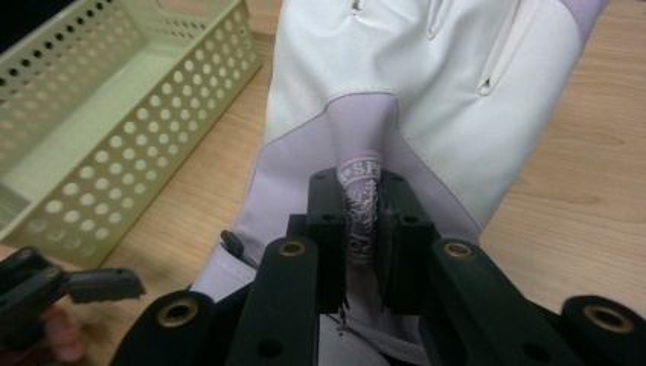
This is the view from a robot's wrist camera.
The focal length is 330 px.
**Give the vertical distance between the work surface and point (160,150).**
0.033 metres.

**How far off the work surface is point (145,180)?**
0.024 metres.

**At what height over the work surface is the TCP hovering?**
0.133 metres.

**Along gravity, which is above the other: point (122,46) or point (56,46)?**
Point (56,46).

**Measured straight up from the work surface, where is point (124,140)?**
0.065 metres.

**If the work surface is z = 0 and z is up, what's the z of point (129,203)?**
0.020 metres.

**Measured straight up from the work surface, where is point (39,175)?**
0.000 metres.

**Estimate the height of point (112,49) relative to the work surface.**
0.025 metres.

